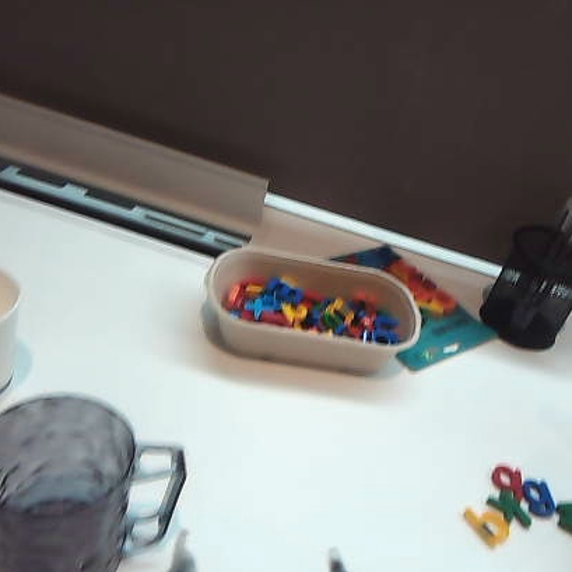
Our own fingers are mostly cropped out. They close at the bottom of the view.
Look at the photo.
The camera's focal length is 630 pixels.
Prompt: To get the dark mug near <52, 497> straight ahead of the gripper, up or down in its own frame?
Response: down

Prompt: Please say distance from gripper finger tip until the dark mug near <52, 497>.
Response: about 13.4 in

